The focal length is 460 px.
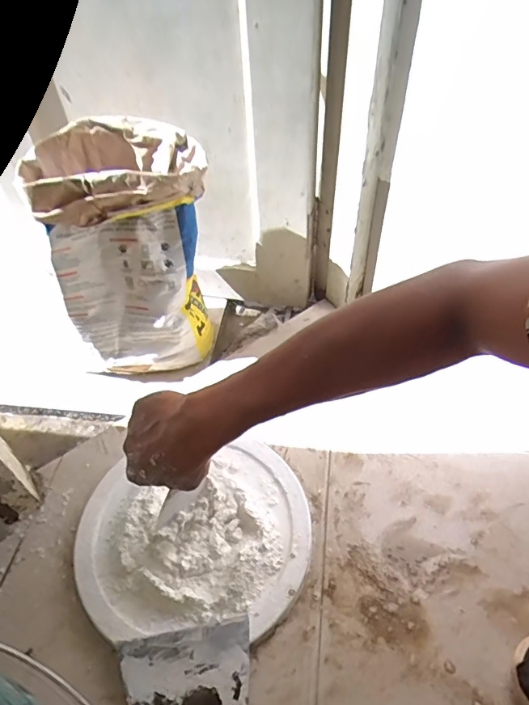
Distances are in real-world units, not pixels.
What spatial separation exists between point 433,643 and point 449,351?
0.38 m

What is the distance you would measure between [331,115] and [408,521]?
608mm

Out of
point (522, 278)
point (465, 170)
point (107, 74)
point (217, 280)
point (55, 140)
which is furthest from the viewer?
point (217, 280)

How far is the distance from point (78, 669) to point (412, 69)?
839 millimetres

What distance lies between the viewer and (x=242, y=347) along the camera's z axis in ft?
2.90

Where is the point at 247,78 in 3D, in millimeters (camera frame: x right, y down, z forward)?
(-24, -395, 669)

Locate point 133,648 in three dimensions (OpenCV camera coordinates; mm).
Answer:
(-147, 331, 519)

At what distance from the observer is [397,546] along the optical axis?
0.61 m

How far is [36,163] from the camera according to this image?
0.64 meters

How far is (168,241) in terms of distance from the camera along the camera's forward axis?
727 mm

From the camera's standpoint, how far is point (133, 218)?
68.9cm

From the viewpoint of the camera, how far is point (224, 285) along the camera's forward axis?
1.01 m

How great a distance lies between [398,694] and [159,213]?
68.3 cm

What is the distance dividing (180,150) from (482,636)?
764 millimetres

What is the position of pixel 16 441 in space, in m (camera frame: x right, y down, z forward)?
(-0.455, 0.163, 0.853)

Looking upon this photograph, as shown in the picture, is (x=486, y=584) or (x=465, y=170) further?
(x=486, y=584)

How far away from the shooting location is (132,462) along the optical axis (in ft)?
1.39

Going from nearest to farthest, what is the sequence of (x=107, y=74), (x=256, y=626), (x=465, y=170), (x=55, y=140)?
(x=465, y=170)
(x=256, y=626)
(x=55, y=140)
(x=107, y=74)

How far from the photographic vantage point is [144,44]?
0.69 meters

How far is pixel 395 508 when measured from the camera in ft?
2.13

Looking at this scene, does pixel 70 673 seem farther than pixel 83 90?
No

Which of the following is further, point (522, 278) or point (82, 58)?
point (82, 58)

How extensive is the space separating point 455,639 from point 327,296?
621 millimetres
